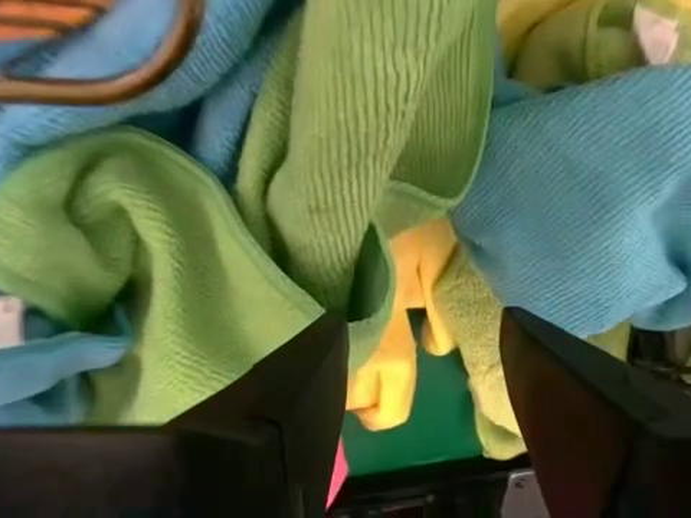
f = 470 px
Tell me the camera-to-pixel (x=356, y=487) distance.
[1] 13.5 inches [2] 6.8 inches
1
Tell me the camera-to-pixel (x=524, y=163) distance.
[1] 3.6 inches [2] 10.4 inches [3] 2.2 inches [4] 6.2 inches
4
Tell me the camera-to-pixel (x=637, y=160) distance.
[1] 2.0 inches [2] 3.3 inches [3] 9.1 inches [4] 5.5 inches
4
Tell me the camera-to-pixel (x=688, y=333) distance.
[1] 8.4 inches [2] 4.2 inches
1
